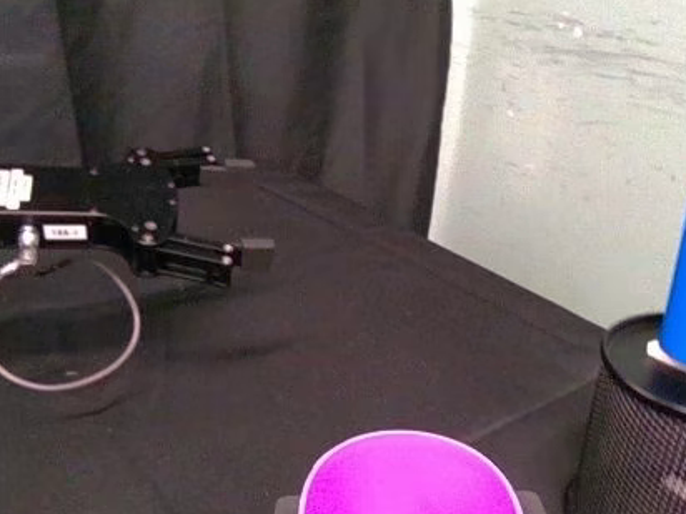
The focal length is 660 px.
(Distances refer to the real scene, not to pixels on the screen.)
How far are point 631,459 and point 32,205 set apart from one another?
0.317 metres

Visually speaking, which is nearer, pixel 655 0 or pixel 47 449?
pixel 47 449

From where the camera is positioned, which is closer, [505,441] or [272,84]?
[505,441]

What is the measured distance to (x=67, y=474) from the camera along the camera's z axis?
33.1 centimetres

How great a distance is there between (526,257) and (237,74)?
0.465m

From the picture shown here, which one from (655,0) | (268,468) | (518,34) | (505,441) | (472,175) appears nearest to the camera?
(268,468)

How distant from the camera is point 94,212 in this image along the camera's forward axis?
14.08 inches

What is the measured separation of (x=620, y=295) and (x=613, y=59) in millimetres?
284

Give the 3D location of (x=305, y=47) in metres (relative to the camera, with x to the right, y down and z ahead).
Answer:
(-0.048, -0.272, 0.876)

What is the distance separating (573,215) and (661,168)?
0.135 metres

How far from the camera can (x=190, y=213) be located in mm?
690

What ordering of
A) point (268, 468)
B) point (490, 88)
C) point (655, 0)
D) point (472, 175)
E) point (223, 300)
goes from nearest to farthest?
point (268, 468), point (223, 300), point (655, 0), point (490, 88), point (472, 175)

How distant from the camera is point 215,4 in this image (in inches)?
31.66

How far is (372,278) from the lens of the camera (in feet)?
1.865

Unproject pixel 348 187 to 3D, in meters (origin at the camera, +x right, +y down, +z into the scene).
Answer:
(0.009, -0.101, 0.975)

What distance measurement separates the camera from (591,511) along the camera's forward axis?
0.290m

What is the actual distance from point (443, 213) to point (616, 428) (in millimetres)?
794

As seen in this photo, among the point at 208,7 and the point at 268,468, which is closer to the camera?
the point at 268,468

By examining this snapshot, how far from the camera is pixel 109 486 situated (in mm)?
325

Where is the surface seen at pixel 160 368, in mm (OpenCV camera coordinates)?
(-119, 73, 427)

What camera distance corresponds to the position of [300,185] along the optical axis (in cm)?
79.9

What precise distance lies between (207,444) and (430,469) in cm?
22.6

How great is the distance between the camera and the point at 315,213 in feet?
2.345
